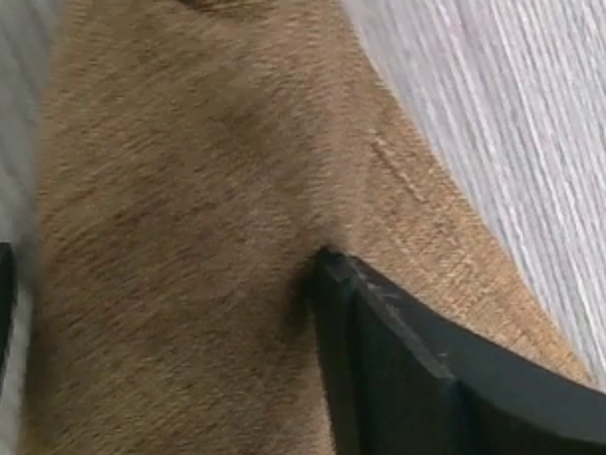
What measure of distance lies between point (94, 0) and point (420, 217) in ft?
0.281

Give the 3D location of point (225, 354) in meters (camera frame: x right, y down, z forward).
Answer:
(-0.014, 0.023, 0.144)

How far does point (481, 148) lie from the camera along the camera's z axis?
0.606 feet

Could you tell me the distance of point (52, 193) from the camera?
13.2cm

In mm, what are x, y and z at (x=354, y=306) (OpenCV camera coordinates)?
(8, 13, 132)

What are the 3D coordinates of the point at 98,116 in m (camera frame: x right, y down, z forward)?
(-0.035, -0.019, 0.129)

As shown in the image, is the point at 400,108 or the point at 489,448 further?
the point at 400,108

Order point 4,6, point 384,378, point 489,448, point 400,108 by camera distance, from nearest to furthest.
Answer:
1. point 489,448
2. point 384,378
3. point 4,6
4. point 400,108

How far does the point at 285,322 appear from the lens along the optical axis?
0.148 meters

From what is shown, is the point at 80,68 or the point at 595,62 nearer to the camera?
the point at 80,68

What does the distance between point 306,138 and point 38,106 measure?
5.2 cm

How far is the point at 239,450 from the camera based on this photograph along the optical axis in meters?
0.149

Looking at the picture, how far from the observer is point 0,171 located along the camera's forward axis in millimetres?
144

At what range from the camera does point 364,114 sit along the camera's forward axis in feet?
0.528

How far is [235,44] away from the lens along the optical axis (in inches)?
5.12

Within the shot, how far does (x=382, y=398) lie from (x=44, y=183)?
0.218 feet

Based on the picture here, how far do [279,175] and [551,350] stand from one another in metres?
0.098

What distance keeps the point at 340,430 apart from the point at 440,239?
5.5 cm

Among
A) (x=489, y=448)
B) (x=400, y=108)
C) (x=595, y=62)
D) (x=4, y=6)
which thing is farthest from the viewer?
(x=595, y=62)

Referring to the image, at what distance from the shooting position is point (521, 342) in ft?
0.654

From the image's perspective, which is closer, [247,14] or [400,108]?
[247,14]

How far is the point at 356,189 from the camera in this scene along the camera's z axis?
158 mm
